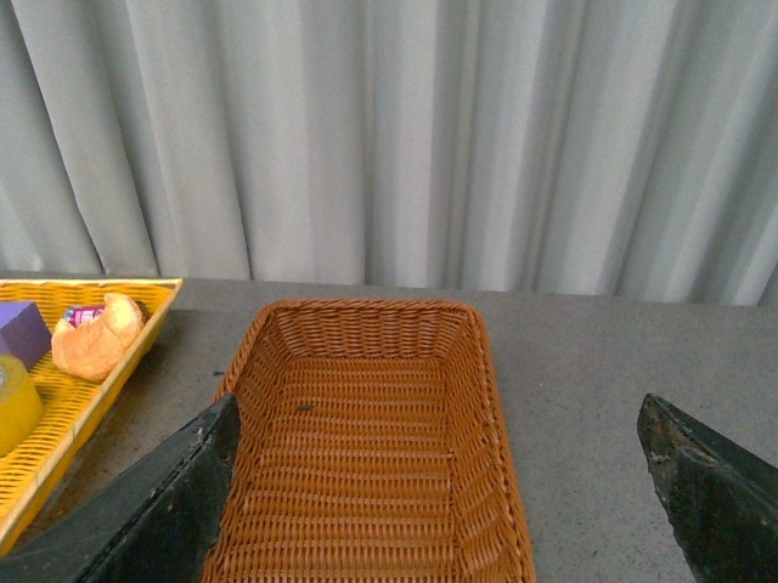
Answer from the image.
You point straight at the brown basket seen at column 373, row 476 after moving two centimetres to the left and twenty-seven centimetres down.
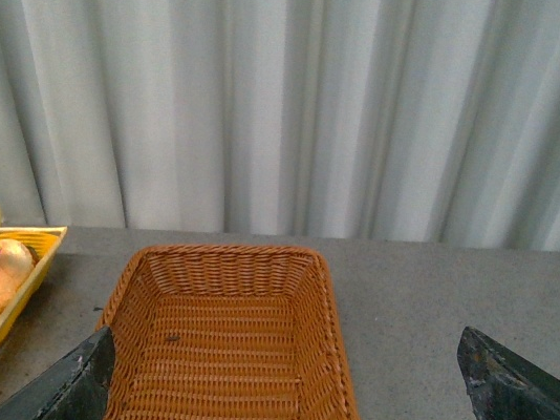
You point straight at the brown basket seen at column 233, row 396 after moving two centimetres to the left and twenty-seven centimetres down.
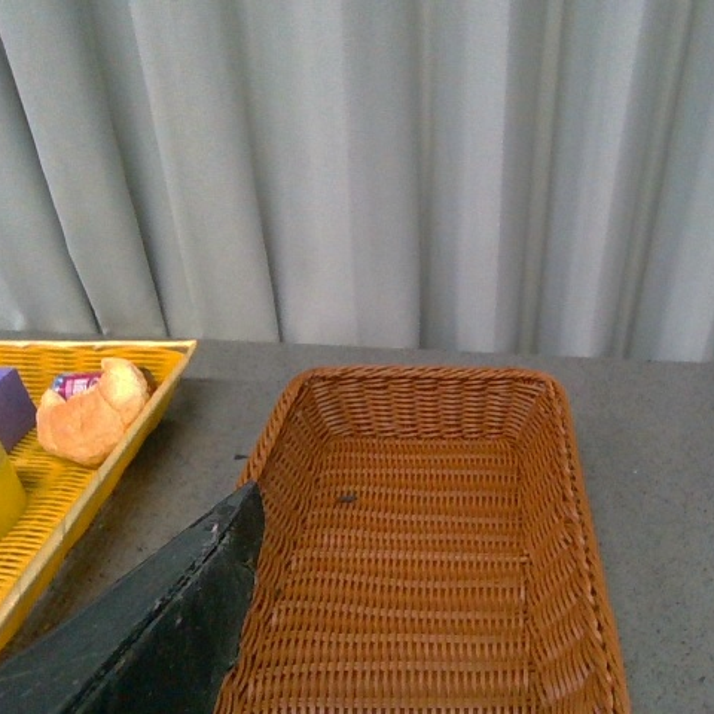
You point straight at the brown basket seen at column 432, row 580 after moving two centimetres to the left and twenty-seven centimetres down.
